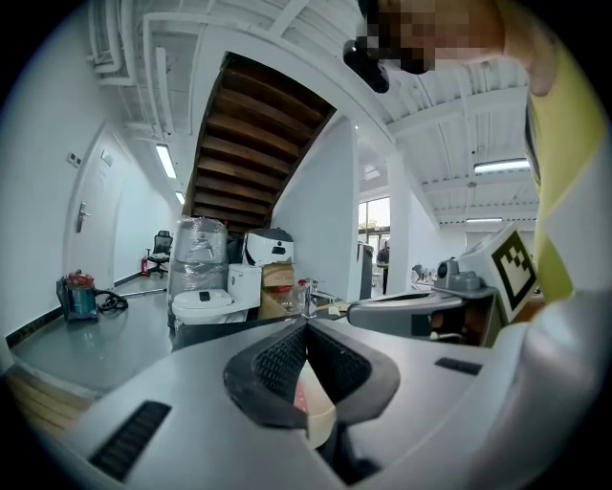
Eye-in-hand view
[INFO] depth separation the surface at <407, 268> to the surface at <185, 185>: 168 centimetres
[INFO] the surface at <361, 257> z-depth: 169 centimetres
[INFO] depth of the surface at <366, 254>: 177 centimetres
